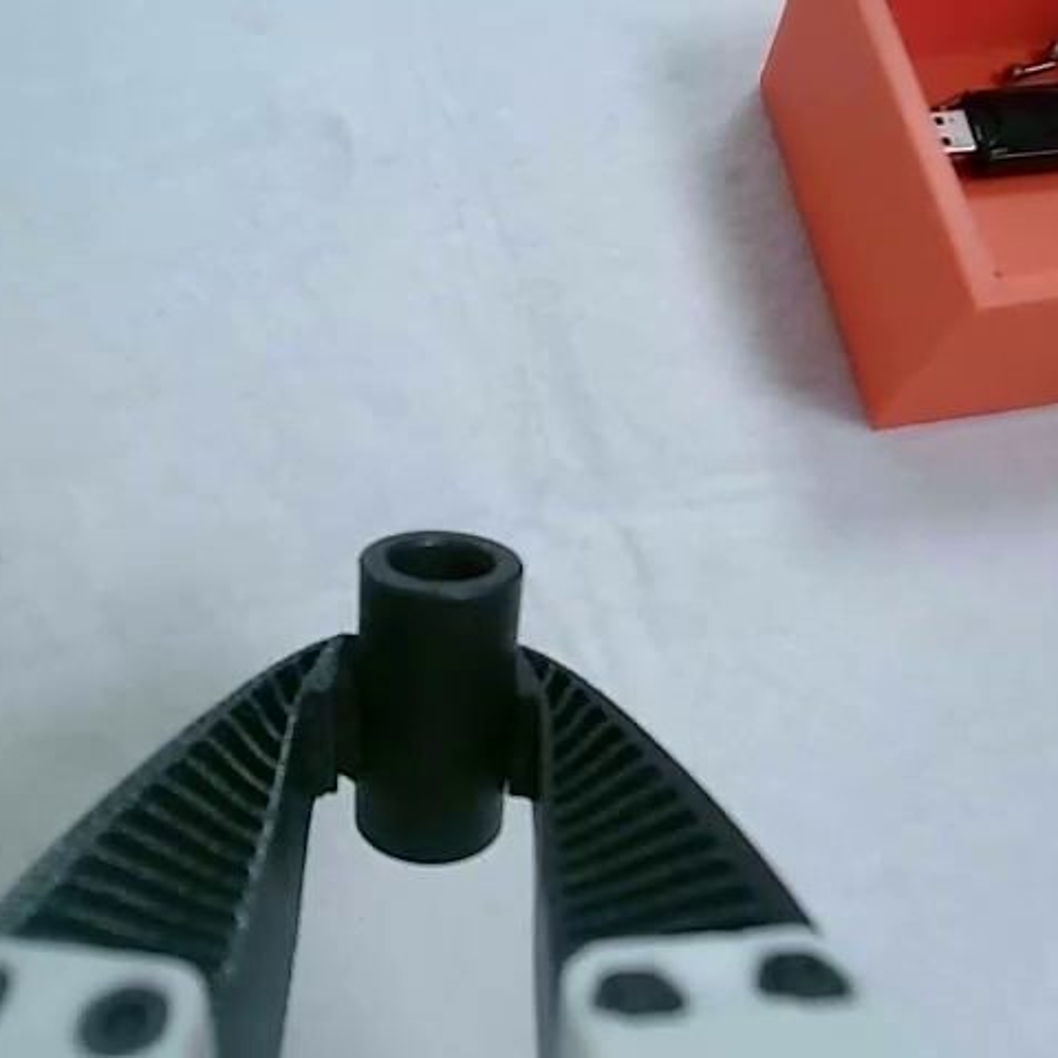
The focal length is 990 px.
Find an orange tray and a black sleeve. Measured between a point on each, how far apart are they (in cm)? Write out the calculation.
Orange tray: pixel (887, 243), depth ~ 20.8 cm
Black sleeve: pixel (437, 715), depth ~ 12.5 cm
Offset across the image ~ 12.4 cm
Depth offset = 20.8 - 12.5 = 8.3 cm
Straight-line distance = sqrt(offset across the image**2 + depth offset**2) = sqrt(12.4**2 + 8.3**2) = 14.9 cm
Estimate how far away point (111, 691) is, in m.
0.208
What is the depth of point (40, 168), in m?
0.257
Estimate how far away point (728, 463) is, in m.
0.223
